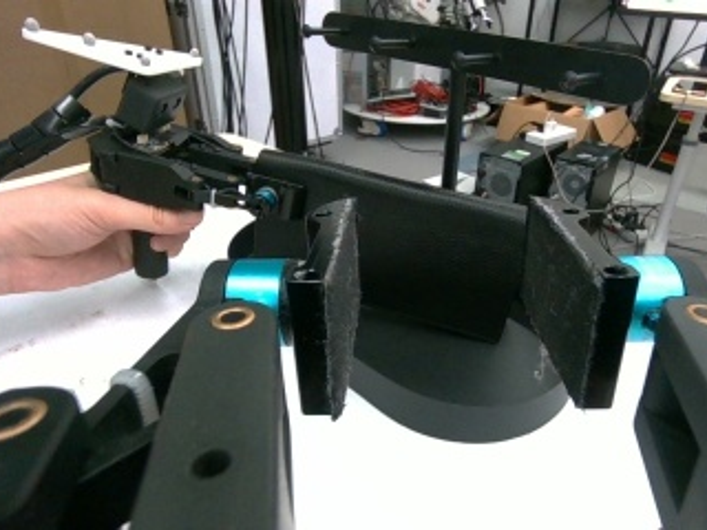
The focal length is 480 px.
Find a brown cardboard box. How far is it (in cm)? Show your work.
Pixel: (526, 111)
Edge pixels: (501, 115), (631, 122)
Size in pixels = √((631 - 501)² + (122 - 115)²) = 130 px
Physical size ≈ 68.6 cm
Depth = focal length × physical size / size in pixels = 480 × 68.6 / 130 = 253.3 cm
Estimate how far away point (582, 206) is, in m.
1.690
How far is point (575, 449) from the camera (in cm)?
26.5
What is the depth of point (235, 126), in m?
1.325
